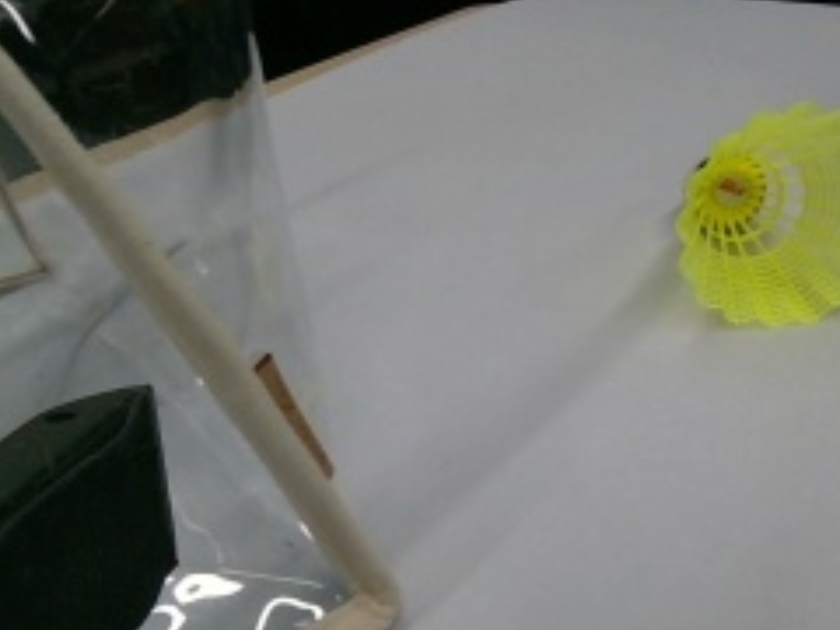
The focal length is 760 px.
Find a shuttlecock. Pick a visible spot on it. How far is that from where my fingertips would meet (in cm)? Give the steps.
Where the fingertips would meet: pixel (554, 423), depth ~ 11.2 cm
Shuttlecock: pixel (789, 211), depth ~ 23.9 cm
Forward = object depth - fingertip depth = 23.9 - 11.2 = 12.7 cm
Right of the fingertips ~ 8.5 cm
Down from the fingertips ~ -6.5 cm
Distance = sqrt(forward**2 + right**2 + down**2) = sqrt(12.7**2 + 8.5**2 + (-6.5)**2) = 16.6 cm
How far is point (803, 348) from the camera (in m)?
0.226
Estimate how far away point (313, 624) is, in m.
0.157
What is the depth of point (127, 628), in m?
0.082
